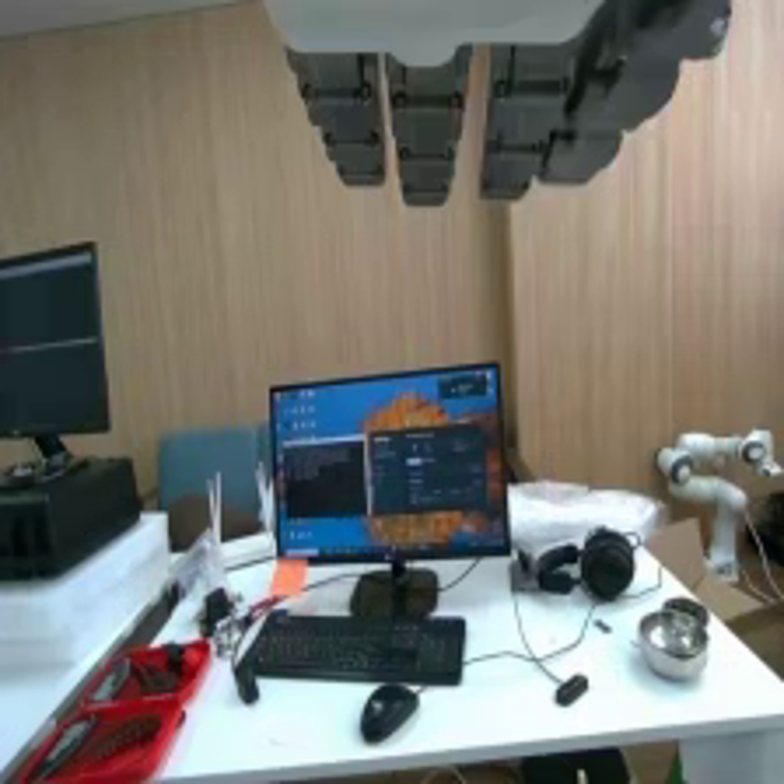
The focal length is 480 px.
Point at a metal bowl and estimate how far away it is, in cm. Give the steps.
Position in the image: (673, 642)
Edges: (642, 644), (705, 644)
Apparent span = 705 − 642 = 63 px
True span ≈ 10.2 cm
Distance from the camera = focal length × true span ÷ apparent span = 480 × 10.2 ÷ 63 = 77.7 cm
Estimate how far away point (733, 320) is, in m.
2.61
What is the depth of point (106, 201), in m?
2.72
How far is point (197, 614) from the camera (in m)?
1.14
